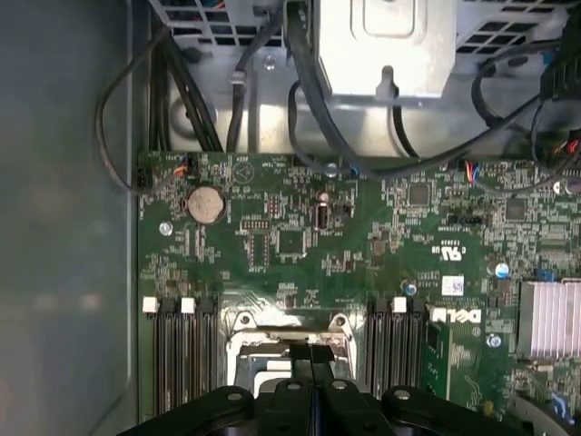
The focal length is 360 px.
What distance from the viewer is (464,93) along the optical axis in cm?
22.4

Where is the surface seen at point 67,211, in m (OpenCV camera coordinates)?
(-0.089, -0.005, 0.143)

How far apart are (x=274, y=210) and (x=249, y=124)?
5.7 centimetres

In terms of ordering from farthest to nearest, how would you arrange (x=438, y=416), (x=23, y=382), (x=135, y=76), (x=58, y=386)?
(x=135, y=76) > (x=58, y=386) > (x=23, y=382) > (x=438, y=416)

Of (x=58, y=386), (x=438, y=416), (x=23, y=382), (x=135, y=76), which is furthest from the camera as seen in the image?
(x=135, y=76)

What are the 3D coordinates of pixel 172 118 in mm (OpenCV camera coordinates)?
(-73, -64, 222)

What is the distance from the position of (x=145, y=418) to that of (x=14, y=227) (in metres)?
0.15

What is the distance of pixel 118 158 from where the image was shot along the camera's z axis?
7.38 inches

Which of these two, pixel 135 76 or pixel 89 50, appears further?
pixel 135 76

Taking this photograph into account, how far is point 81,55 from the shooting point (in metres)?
0.15

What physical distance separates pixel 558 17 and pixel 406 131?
3.43 inches

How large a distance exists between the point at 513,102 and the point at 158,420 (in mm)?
255

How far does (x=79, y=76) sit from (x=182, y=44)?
7.9cm

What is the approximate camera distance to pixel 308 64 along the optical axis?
133 mm

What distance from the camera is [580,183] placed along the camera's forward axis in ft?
0.70

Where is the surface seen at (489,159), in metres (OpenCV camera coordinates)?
(0.119, -0.038, 0.212)

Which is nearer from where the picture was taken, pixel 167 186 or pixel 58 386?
pixel 58 386

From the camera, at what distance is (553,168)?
20.6 cm

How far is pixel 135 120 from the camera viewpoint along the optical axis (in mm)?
205

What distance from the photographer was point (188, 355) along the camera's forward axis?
0.692ft

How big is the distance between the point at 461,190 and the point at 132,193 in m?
0.18

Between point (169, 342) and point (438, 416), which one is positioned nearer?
point (438, 416)

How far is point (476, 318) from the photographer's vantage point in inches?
8.49
